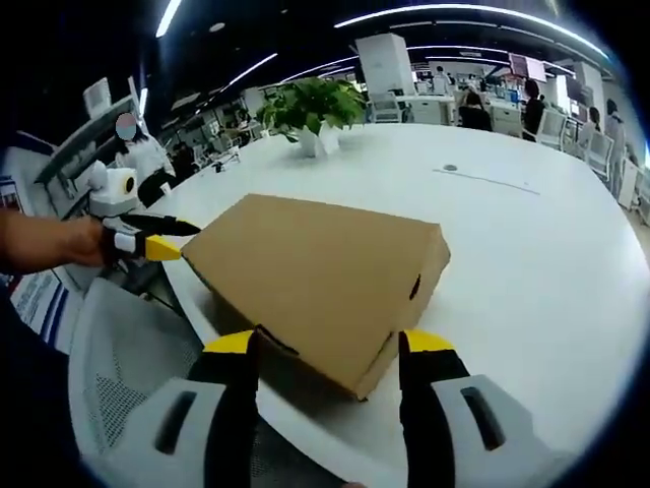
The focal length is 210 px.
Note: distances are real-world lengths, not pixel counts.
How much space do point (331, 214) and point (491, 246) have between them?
238 millimetres

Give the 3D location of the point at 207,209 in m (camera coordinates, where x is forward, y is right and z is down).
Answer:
(0.625, -0.389, -0.101)

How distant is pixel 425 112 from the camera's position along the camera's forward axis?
244.2 centimetres

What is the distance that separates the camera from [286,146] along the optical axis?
1.06m

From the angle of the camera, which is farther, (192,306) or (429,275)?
(192,306)

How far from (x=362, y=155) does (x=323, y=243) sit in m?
0.56

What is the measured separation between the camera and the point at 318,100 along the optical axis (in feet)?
1.89

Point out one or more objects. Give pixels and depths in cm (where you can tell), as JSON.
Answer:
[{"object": "box", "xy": [319, 269], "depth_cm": 16.2}, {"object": "table", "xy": [528, 263]}, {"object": "potted green plant", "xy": [314, 108], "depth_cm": 58.9}, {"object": "small dark disc", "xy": [451, 167], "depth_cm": 46.0}, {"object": "grey mesh chair", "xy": [121, 355]}]

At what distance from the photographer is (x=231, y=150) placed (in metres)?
1.17

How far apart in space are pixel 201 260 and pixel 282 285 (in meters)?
0.13

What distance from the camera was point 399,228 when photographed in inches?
6.91

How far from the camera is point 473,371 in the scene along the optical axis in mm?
138

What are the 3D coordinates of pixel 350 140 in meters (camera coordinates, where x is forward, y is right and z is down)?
(0.835, 0.106, -0.423)

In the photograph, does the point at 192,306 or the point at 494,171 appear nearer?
the point at 192,306

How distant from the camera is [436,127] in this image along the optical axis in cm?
81.6

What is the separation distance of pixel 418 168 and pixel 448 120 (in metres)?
3.07

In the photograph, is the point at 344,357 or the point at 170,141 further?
the point at 170,141

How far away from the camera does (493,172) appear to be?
400mm
